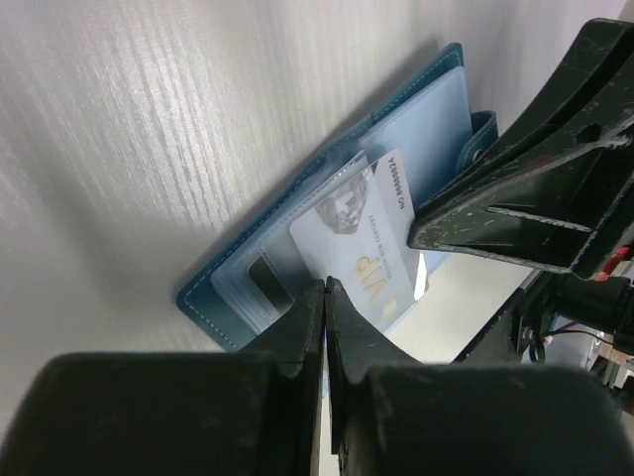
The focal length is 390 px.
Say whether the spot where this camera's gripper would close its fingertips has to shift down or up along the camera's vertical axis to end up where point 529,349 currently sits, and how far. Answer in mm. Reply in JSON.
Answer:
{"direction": "down", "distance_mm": 105}

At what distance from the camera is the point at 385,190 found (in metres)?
0.15

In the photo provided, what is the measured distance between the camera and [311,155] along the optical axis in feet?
0.47

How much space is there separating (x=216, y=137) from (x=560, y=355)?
68.3cm

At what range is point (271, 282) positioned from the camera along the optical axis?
134 mm

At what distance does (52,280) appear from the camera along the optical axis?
0.320 feet

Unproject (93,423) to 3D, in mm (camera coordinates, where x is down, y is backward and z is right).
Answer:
(15, -31, -18)

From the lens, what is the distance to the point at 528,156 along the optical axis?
15.9 cm

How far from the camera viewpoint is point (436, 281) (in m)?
0.24

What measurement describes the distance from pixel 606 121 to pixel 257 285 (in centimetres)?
14.5

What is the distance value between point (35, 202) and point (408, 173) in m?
0.13

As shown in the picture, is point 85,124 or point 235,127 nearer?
point 85,124

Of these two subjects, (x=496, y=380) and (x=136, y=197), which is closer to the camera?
(x=496, y=380)

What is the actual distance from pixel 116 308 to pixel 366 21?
13.0 centimetres

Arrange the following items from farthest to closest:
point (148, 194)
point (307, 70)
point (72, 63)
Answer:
1. point (307, 70)
2. point (148, 194)
3. point (72, 63)

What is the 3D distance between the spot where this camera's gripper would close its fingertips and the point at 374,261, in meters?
0.03

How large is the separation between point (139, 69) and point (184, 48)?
0.54 inches

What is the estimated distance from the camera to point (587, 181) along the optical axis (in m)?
0.17

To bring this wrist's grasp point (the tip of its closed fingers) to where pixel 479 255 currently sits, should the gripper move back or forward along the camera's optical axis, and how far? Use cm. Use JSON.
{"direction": "forward", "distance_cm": 2.9}

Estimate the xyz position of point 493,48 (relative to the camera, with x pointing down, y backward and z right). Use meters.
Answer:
(-0.104, -0.209, 0.094)

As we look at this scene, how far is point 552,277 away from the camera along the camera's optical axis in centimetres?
40.2

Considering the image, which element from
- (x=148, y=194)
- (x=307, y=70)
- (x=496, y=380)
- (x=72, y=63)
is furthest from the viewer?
(x=307, y=70)

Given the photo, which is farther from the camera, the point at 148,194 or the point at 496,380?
the point at 148,194

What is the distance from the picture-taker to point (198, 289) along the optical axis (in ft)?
0.40

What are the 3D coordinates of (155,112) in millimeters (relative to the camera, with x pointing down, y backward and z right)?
(-34, -103, -45)

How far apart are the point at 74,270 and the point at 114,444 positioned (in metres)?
0.09

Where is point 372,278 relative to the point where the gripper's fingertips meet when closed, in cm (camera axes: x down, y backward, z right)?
(-0.2, -1.8, 2.1)
